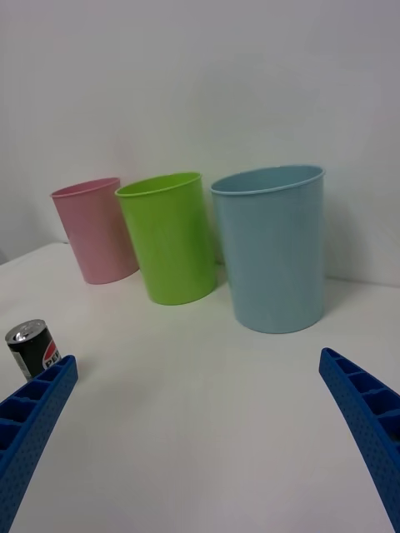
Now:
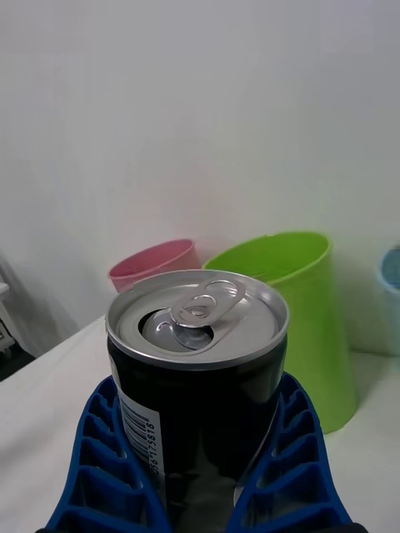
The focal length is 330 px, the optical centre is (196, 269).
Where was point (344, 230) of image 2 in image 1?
[218, 176]
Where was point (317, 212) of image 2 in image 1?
[203, 162]
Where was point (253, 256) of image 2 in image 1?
[158, 188]
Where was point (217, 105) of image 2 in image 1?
[143, 76]
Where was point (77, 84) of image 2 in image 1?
[32, 36]
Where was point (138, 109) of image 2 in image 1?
[84, 68]
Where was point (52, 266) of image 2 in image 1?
out of view
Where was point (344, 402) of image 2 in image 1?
[203, 282]
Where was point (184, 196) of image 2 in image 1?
[116, 144]
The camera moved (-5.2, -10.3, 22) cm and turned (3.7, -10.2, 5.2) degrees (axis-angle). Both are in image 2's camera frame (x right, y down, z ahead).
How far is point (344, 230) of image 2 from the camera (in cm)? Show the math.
Match in image 1: (218, 176)
Lens distortion: small
Corrected for the turn = (218, 176) rotated by (-3.7, 10.2, -5.2) degrees = (270, 192)
Shift in x = 270 − 344 = -74 px
Pixels from centre = 270 − 196 = 74 px
Depth = (focal length × move right − pixels from centre × move ahead) ÷ shift = (330 × (-5.2) − 74 × 22) ÷ (-74) = (-1716 − 1628) ÷ (-74) = -3344 ÷ (-74) = 45.2 cm
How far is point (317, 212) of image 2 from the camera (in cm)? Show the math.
Match in image 1: (203, 162)
Lens distortion: small
Corrected for the turn = (203, 162) rotated by (-3.7, 10.2, -5.2) degrees = (253, 181)
Shift in x = 253 − 317 = -64 px
Pixels from centre = 253 − 196 = 57 px
Depth = (focal length × move right − pixels from centre × move ahead) ÷ shift = (330 × (-5.2) − 57 × 22) ÷ (-64) = (-1716 − 1254) ÷ (-64) = -2970 ÷ (-64) = 46.4 cm
